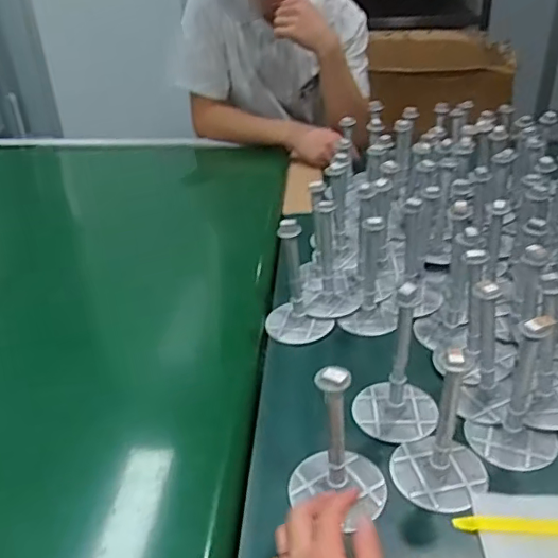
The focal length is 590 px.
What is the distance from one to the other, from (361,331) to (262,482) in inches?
10.34

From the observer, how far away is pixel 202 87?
1407mm

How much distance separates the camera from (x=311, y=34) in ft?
3.902

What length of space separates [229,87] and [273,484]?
103.6cm

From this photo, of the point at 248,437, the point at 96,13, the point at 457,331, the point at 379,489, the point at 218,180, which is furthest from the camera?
the point at 96,13

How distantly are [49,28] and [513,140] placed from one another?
6.986ft

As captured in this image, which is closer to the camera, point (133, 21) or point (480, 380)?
point (480, 380)

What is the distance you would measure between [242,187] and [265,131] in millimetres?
196

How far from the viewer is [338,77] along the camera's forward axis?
1252 millimetres

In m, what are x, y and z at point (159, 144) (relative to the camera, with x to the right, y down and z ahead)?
(-0.296, -0.333, 1.468)

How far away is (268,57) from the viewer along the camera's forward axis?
1.380 meters

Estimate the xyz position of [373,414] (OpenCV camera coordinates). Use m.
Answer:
(0.107, 0.153, 0.669)

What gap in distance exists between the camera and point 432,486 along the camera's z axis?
22.84 inches

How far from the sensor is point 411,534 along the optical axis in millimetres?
541

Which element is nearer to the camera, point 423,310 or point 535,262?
point 535,262

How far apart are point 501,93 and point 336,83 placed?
765 mm

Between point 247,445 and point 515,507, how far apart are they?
273 millimetres

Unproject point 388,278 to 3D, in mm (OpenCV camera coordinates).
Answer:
(167, -1, 899)

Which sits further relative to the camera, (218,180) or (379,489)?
(218,180)

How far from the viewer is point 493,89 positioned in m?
1.781

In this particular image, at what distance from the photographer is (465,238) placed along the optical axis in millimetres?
722

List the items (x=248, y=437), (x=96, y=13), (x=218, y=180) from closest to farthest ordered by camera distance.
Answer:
(x=248, y=437) → (x=218, y=180) → (x=96, y=13)

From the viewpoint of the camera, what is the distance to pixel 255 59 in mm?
1376
